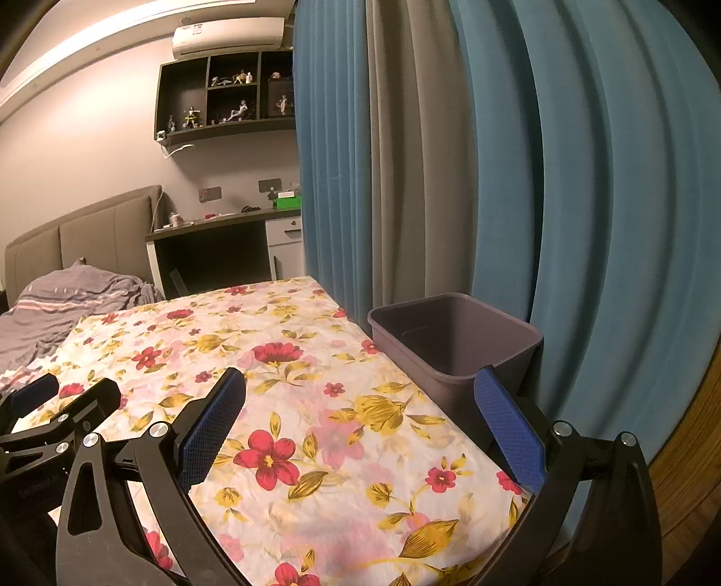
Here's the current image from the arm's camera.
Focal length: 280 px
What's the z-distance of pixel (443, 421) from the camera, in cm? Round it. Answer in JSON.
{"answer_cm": 29}
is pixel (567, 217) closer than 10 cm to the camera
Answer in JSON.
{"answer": false}
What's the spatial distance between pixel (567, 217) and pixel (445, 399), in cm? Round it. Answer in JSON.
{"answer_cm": 30}
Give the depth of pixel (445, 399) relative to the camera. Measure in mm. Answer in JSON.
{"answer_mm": 319}
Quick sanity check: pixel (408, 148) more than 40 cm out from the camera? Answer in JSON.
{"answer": true}
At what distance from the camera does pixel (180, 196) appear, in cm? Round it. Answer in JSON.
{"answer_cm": 164}
